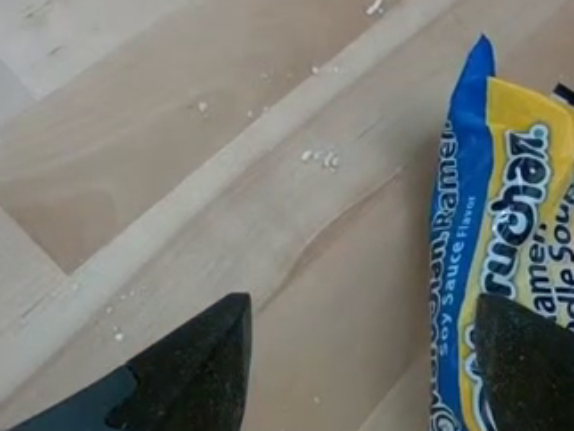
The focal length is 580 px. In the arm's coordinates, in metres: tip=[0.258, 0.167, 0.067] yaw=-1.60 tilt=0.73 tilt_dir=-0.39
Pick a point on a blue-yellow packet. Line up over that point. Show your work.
Blue-yellow packet: at (571, 264)
Going straight down, the gripper lands at: (264, 352)
Error right in the image: about 0.089 m
Error up in the image: about 0.027 m
Image right, in the arm's axes = (cos(yaw), sin(yaw)) = (cos(-1.60), sin(-1.60)) = (-0.029, -1.000)
Image up, in the arm's axes = (-sin(yaw), cos(yaw)) = (1.000, -0.029)
Move = error right * image right + error up * image up = 0.089 * (-0.029, -1.000) + 0.027 * (1.000, -0.029) = (0.024, -0.090) m
Goal = tip + move = (0.258, 0.167) + (0.024, -0.090) = (0.282, 0.077) m
Distance to move = sqrt(0.024^2 + (-0.090)^2) = 0.093 m
Lined up already (within 0.02 m)? 0.093 >= 0.02, so no
